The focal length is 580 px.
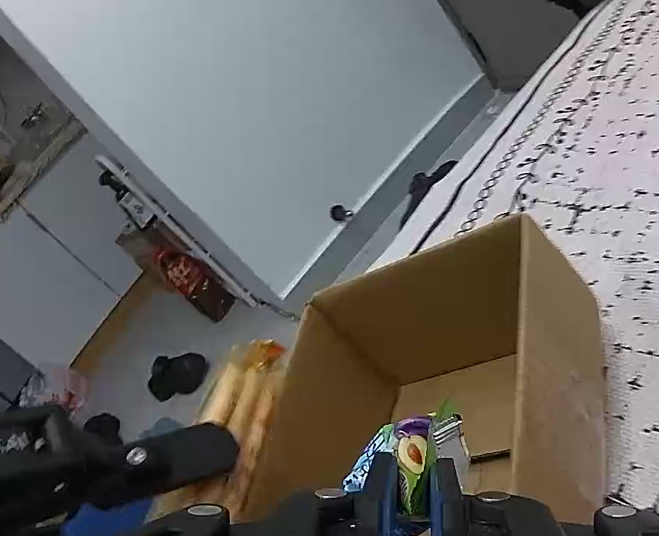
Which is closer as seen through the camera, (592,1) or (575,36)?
(575,36)

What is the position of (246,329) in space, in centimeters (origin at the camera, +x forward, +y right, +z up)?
(162.7, -23.5, -17.0)

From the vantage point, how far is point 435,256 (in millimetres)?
309

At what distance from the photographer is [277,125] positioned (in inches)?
55.43

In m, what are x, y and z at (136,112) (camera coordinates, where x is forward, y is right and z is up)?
(1.246, -0.444, 0.356)

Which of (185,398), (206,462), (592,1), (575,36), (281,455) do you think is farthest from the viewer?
(185,398)

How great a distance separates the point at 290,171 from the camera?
1444mm

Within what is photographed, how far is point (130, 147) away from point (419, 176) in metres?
0.692

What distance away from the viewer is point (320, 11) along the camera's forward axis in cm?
140.5

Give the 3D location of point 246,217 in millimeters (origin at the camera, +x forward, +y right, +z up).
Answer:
(1413, -203, 125)

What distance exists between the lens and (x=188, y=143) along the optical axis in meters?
1.316

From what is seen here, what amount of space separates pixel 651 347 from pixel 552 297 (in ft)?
0.272

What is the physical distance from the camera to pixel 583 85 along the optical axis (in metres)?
0.486

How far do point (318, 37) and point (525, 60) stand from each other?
58.3 centimetres

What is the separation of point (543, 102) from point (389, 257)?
0.676ft

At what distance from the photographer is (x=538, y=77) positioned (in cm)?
54.4

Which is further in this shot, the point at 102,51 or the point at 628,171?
the point at 102,51

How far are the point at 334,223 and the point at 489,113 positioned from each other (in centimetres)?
57.3

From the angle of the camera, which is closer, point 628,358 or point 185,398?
point 628,358

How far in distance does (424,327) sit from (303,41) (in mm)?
1226

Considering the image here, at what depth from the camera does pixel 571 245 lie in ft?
1.232

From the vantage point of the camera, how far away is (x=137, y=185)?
1.529 metres

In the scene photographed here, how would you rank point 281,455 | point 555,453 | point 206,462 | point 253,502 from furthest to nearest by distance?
point 281,455 → point 253,502 → point 555,453 → point 206,462
